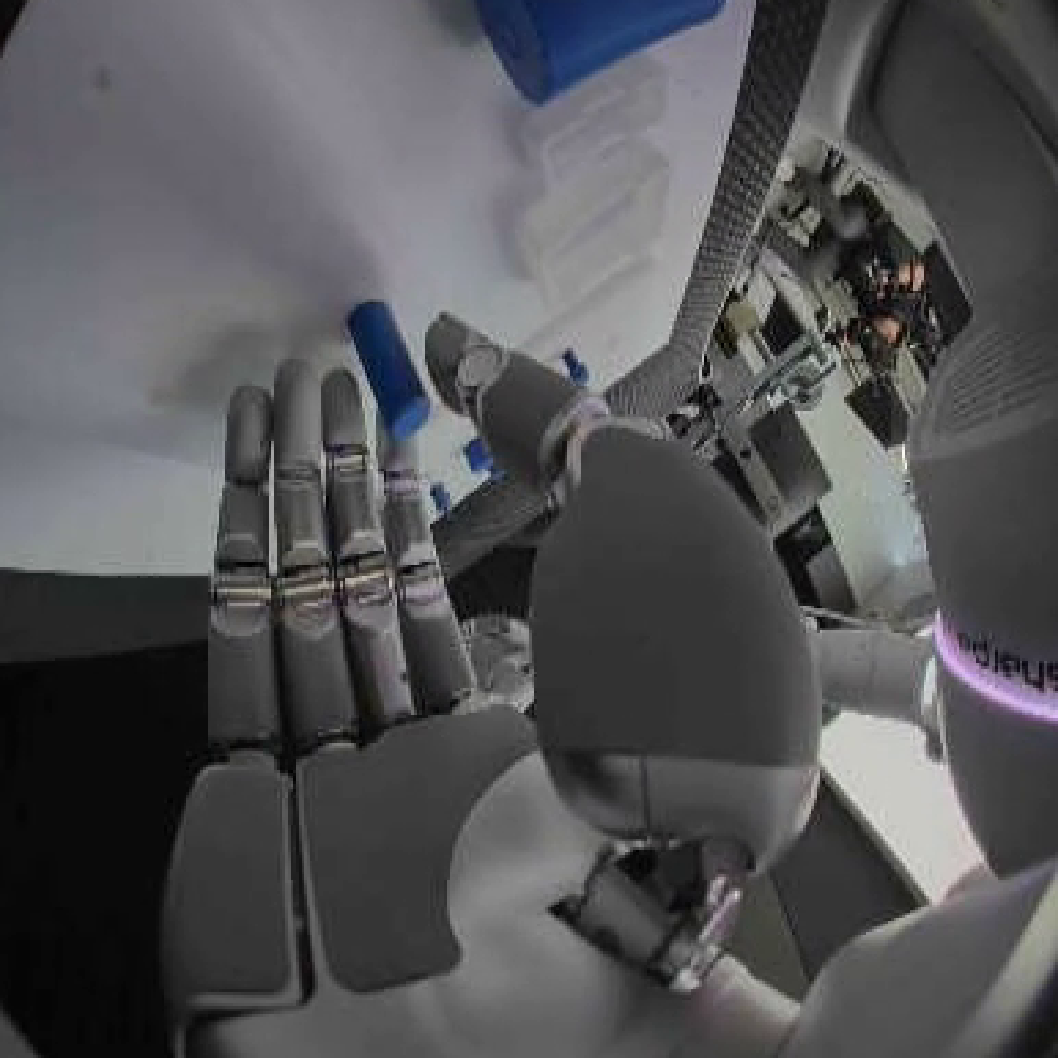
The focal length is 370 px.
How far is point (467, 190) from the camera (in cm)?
11.2
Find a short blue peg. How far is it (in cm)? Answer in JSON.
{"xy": [387, 363], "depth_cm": 11.2}
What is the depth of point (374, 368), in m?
0.113
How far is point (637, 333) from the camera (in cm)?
27.9
